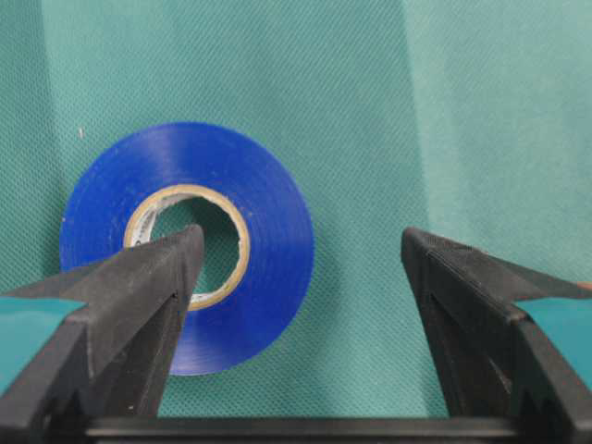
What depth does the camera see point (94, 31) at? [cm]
19cm.
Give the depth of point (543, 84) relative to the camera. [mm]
192mm.
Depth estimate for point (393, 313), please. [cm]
19cm.
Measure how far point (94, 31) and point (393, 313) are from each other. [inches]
5in.
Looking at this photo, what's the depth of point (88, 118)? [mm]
193mm.
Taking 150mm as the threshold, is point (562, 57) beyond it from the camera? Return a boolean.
True
